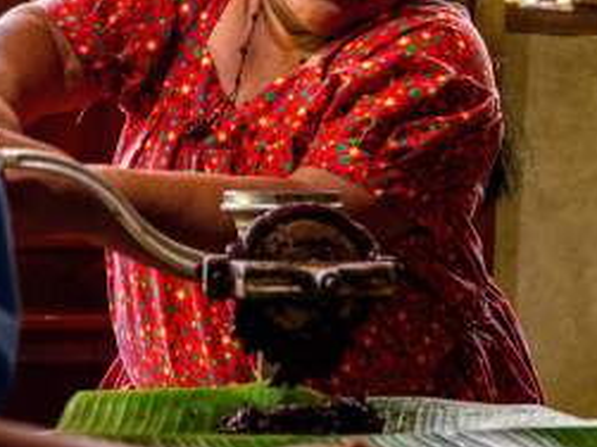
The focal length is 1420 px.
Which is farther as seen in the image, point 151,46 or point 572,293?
point 572,293

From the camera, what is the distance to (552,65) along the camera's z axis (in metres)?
4.23

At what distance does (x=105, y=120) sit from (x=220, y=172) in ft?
5.86

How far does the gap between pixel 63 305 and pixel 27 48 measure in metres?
1.74

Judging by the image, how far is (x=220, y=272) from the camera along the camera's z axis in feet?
5.17

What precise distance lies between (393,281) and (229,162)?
2.01 ft

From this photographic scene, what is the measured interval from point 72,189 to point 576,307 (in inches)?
112

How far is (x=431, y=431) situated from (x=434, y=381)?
343 mm

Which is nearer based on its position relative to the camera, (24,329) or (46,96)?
(46,96)

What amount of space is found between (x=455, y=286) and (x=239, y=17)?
544mm

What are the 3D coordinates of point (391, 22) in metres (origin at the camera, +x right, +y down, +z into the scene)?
(0.14, -0.30, 2.12)

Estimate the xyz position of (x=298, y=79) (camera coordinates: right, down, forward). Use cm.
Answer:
(0, -21, 212)

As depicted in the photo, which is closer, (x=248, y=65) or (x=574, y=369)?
(x=248, y=65)

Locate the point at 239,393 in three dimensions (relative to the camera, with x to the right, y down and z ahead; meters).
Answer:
(-0.08, 0.22, 1.88)

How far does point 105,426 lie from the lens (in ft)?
6.00

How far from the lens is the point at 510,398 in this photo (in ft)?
7.39

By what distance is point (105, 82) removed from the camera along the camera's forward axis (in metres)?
2.28

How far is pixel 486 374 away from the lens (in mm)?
2180

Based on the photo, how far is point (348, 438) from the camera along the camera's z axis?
5.35ft

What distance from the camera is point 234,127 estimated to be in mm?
2130

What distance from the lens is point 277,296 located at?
1527mm
